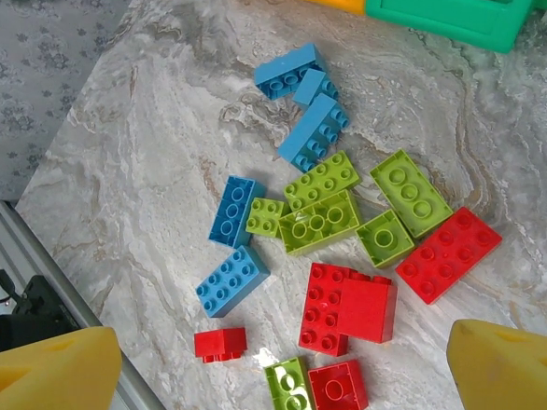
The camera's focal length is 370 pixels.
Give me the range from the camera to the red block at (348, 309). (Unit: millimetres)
249mm.
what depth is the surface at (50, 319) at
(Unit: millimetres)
427mm.
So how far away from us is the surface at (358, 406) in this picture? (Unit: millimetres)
236mm.
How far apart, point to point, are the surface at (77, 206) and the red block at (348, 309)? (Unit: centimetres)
40.6cm.
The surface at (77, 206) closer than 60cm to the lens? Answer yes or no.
Yes.
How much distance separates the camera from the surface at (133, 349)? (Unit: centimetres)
38.0cm.
